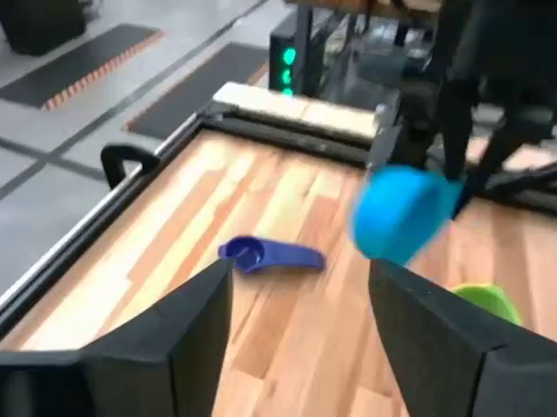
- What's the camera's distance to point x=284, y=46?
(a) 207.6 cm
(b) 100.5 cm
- a
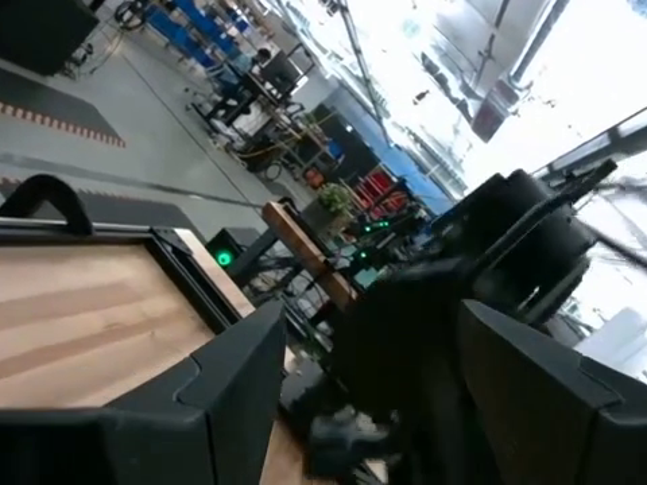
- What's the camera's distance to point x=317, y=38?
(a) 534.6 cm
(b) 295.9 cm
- a
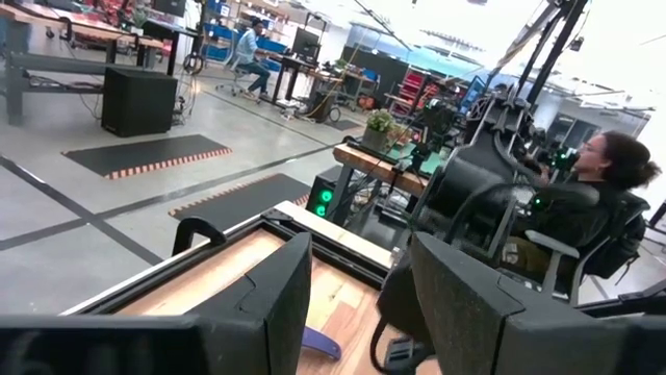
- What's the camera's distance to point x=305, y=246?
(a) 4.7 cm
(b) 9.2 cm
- b
